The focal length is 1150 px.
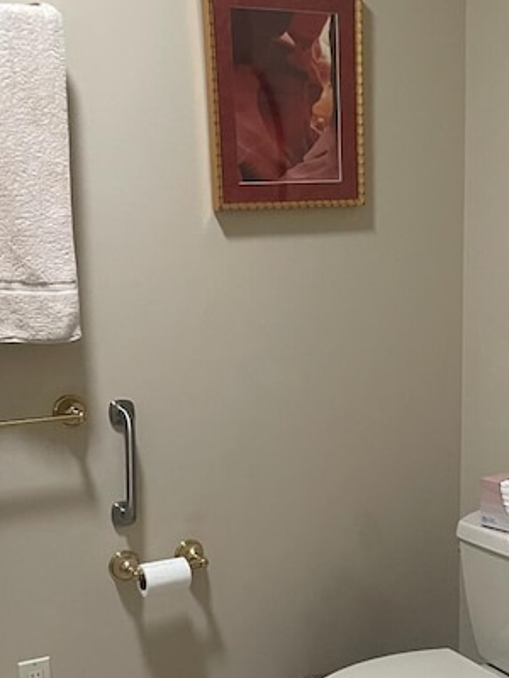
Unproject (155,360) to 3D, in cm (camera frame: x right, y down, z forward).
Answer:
(-21, 5, 250)

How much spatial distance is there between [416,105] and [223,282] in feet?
2.09

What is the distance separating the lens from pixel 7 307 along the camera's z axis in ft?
7.38

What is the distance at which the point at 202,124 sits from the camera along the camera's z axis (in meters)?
2.51

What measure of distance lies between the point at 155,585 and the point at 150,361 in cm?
48

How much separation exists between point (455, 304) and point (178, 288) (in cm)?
73

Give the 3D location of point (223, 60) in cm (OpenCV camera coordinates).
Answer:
(-6, -58, 249)

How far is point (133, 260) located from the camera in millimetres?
2458

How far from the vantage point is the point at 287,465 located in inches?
105

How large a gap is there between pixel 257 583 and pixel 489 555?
0.60 meters

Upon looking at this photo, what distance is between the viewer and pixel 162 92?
246 centimetres

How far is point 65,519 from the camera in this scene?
244cm

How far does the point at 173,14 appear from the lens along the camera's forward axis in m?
2.46

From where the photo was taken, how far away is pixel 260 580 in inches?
105

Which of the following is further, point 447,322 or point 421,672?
point 447,322

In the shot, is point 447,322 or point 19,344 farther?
point 447,322

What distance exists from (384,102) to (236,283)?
1.81ft

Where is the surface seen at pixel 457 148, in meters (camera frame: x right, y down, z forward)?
(0.49, -0.46, 2.80)

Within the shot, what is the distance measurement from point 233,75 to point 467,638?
151 cm

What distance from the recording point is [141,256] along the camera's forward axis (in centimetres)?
247
